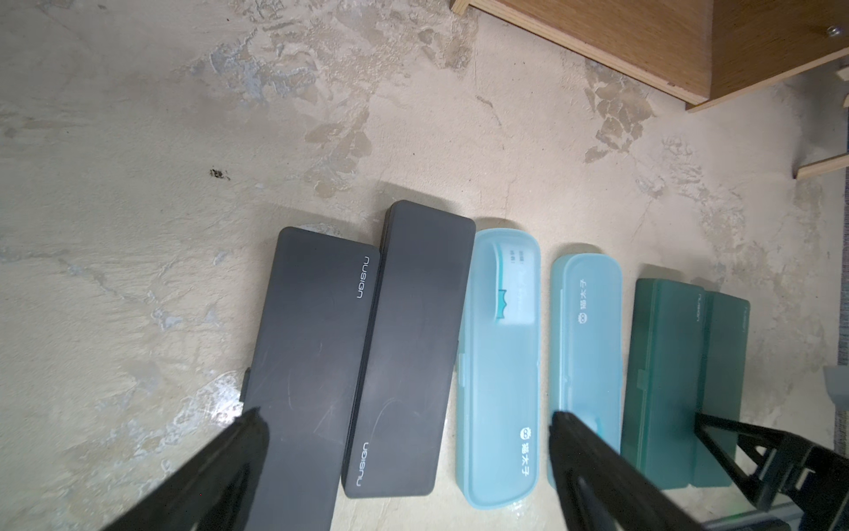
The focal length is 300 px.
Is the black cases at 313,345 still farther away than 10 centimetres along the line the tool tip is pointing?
No.
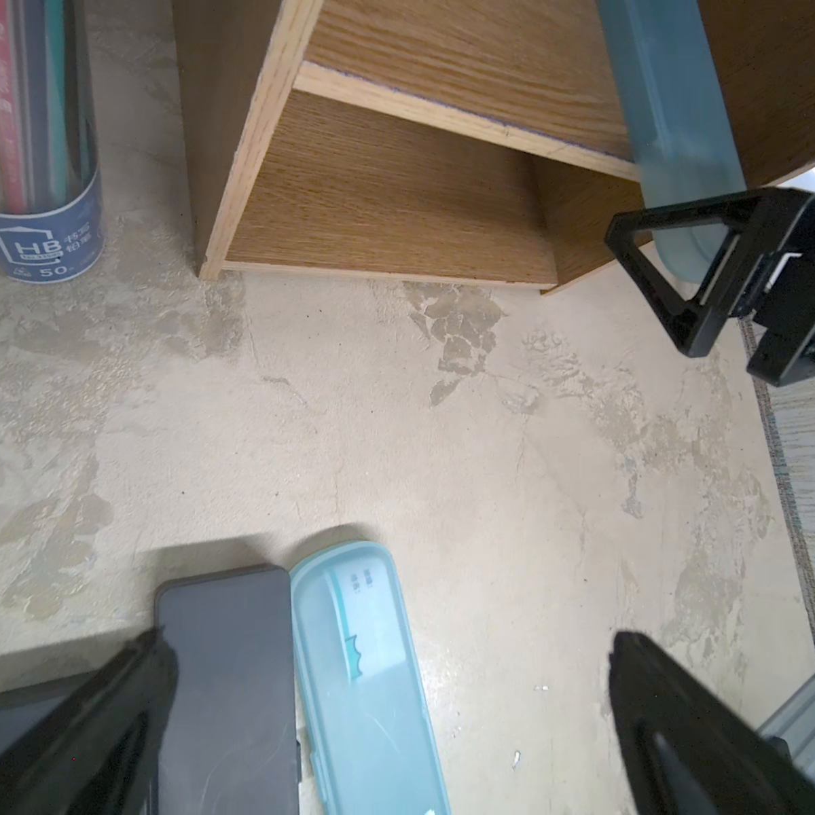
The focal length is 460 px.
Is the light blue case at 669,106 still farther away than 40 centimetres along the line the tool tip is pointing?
No.
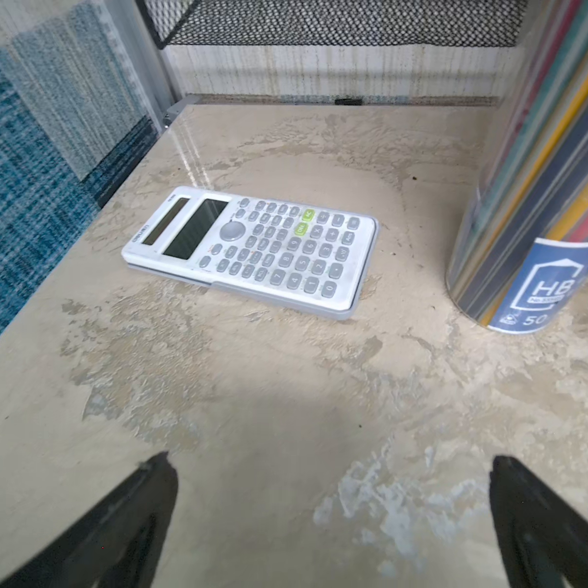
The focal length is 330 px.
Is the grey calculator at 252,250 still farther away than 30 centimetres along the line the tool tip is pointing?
No.
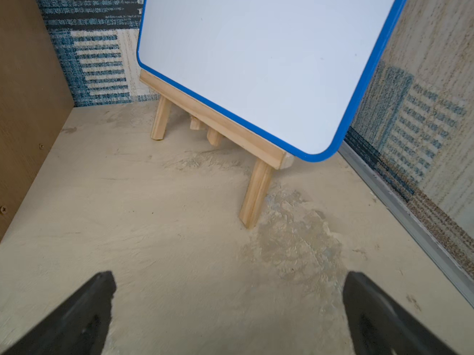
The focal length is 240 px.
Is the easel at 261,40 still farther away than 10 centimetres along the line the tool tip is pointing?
Yes.
